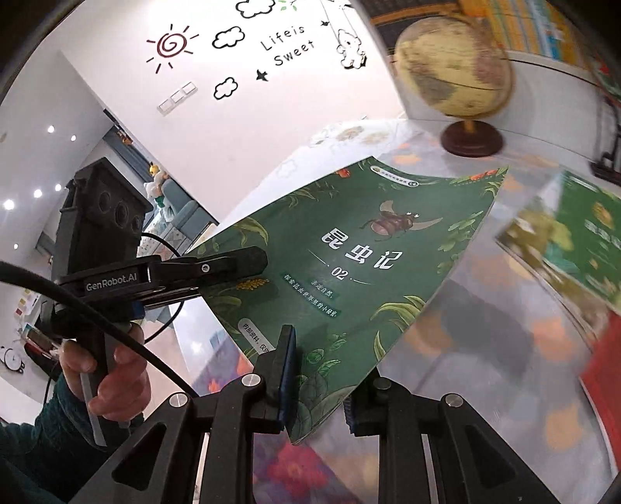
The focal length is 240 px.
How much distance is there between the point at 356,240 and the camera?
0.158 metres

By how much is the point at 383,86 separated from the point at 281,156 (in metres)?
1.354

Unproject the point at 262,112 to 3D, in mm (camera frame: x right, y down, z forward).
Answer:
(-316, -1018, 1238)

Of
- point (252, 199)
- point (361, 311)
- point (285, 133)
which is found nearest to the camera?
point (361, 311)

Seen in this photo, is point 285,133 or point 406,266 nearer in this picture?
point 406,266

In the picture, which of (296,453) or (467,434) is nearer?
(467,434)

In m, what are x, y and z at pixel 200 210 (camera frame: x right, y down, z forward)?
(-0.740, -0.411, 1.408)

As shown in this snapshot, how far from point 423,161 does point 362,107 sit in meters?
1.778

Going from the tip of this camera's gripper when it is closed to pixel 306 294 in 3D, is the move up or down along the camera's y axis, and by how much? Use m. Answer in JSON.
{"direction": "up", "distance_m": 0.024}

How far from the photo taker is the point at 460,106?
0.791 ft

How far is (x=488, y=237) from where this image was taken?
226 mm

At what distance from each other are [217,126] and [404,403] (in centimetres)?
151.7

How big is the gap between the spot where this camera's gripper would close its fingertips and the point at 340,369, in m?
0.035

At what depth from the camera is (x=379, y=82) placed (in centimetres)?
162.8

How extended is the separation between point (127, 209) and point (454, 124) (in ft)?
1.831

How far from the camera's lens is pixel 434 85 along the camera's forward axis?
0.231m

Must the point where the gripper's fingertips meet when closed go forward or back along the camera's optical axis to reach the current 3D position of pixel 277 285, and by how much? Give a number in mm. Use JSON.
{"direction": "forward", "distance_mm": 22}

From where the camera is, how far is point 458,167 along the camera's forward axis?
0.313 metres

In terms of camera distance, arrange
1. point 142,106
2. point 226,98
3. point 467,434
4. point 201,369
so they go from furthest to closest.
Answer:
point 226,98
point 142,106
point 201,369
point 467,434

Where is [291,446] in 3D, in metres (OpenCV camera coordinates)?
(-0.023, 0.189, 0.209)

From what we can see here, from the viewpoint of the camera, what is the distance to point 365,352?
0.323 ft

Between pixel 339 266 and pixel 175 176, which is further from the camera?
pixel 175 176

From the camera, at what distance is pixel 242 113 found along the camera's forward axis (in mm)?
1176

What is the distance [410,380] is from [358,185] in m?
0.189

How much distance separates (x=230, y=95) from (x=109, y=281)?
152.1 centimetres

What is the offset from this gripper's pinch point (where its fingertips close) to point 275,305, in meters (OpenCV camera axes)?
(-0.024, -0.017, 0.013)

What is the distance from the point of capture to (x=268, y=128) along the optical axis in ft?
4.285
